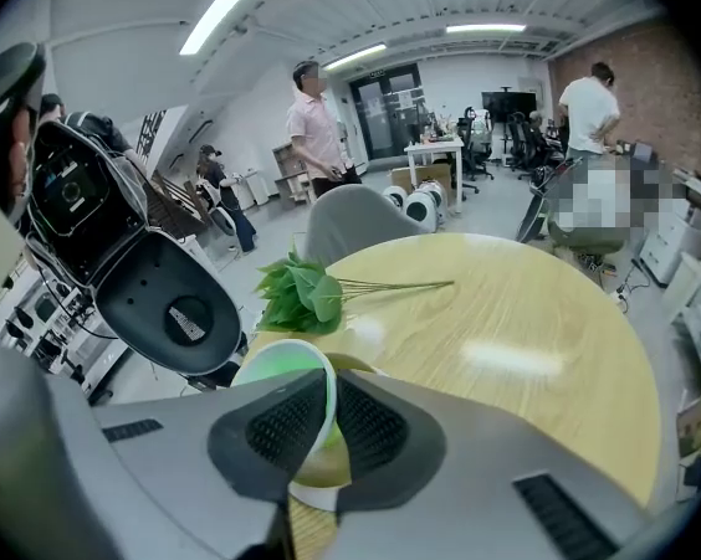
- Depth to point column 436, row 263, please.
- 329 mm.
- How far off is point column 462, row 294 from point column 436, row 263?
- 84 mm.
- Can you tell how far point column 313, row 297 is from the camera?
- 210 mm.
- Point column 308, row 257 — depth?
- 690 mm.
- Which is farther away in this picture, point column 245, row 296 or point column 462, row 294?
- Point column 245, row 296.
